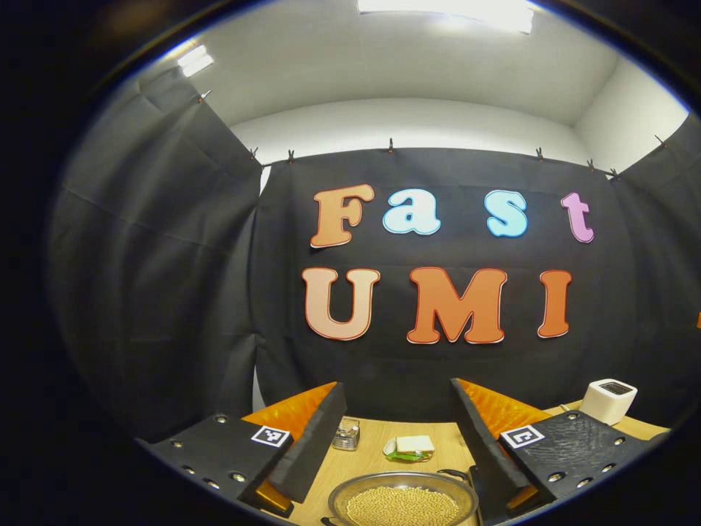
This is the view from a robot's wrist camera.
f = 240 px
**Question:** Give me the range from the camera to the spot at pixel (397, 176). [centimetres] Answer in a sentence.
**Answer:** In this image, the depth of the spot at pixel (397, 176) is roughly 92.6 centimetres.

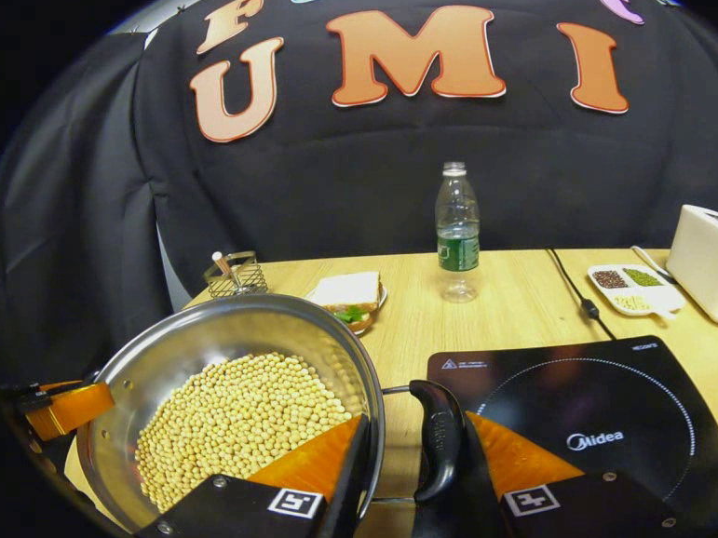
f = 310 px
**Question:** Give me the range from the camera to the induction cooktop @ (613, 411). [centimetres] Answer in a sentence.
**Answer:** In this image, the depth of the induction cooktop @ (613, 411) is roughly 14.1 centimetres.

